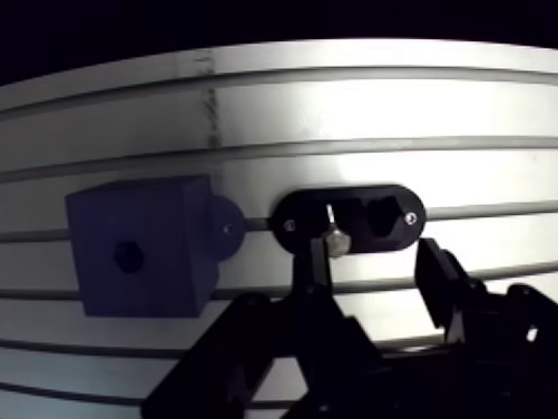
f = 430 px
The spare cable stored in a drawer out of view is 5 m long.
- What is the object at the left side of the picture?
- It is a purple-blue box-shaped block with a dark hole in its face and a rounded tab on its side.
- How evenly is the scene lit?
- The lighting is uneven, with bright glare on parts of the metal surface and deep shadow elsewhere.
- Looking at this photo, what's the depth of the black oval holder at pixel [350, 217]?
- Roughly 277 millimetres
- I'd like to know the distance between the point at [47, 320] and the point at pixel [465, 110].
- Roughly 368 millimetres
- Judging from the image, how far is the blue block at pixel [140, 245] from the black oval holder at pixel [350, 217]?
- Roughly 133 millimetres
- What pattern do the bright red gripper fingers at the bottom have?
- The gripper fingers are black, not red.
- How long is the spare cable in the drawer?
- 5 m
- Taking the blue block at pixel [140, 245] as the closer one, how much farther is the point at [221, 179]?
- Roughly 63 millimetres
